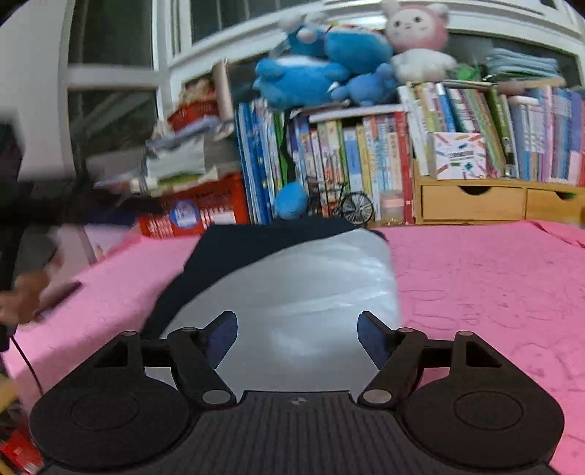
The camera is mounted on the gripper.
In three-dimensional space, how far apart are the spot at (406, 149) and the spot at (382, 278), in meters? ~0.329 meters
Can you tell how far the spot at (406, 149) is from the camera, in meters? ~0.465 meters
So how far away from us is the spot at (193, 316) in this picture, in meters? ~0.206 meters
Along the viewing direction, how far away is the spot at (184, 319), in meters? ~0.204 meters
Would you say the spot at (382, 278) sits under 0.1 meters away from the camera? Nope
